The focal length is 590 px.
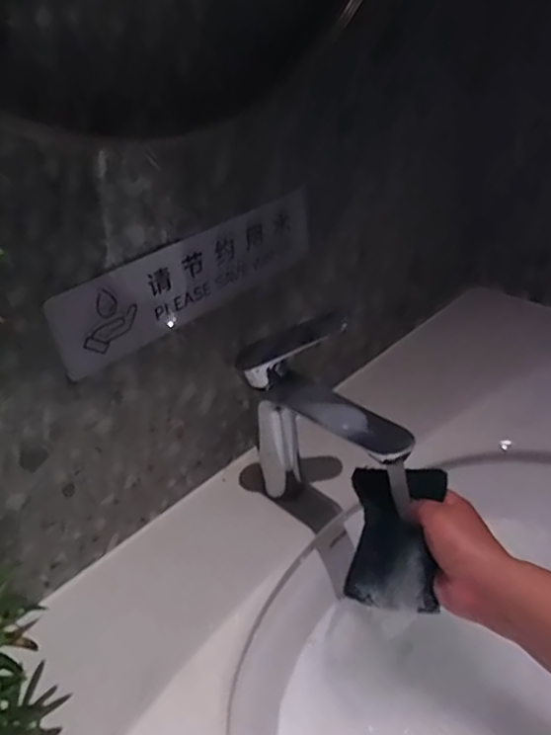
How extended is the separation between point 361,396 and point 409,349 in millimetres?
120

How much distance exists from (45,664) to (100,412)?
226 millimetres

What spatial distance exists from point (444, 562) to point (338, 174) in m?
0.427

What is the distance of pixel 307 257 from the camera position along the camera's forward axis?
66.8cm

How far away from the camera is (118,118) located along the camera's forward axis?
45.5 cm

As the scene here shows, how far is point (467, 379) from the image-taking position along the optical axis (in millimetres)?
801

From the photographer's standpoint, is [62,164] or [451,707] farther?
[451,707]

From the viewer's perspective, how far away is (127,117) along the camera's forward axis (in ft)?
1.510

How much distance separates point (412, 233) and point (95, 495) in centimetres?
53.5

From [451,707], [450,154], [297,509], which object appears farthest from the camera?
[450,154]

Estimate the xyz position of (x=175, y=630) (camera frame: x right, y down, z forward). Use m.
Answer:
(-0.092, 0.241, 0.536)

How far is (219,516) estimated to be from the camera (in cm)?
63.7

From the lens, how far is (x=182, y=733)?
18.48 inches

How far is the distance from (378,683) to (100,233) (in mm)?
489

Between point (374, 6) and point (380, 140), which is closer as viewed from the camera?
point (374, 6)

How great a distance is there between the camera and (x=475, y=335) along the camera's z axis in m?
0.865

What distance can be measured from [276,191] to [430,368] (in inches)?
13.96

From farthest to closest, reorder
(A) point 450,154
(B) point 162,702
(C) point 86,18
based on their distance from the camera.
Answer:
(A) point 450,154 → (B) point 162,702 → (C) point 86,18

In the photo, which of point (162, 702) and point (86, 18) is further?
point (162, 702)

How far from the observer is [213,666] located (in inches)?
20.05

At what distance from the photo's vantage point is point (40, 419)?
19.85 inches

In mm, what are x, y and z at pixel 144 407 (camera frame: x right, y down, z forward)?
(-129, 39, 578)

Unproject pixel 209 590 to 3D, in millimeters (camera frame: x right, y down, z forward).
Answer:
(-63, 215, 566)
